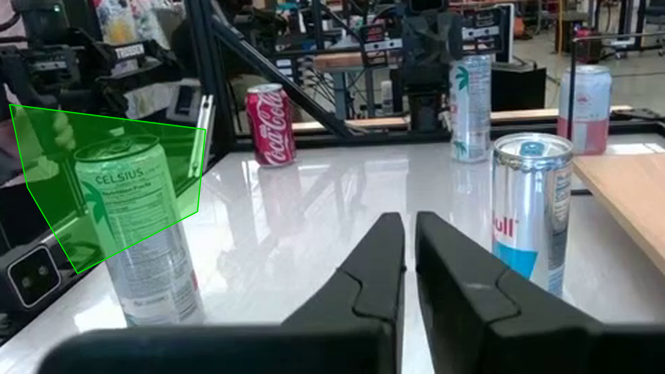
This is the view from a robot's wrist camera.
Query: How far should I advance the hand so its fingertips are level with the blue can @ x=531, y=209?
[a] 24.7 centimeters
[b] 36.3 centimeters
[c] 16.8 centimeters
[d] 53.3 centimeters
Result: [c] 16.8 centimeters
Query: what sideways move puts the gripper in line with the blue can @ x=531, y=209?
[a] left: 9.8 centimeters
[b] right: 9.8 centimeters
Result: [b] right: 9.8 centimeters
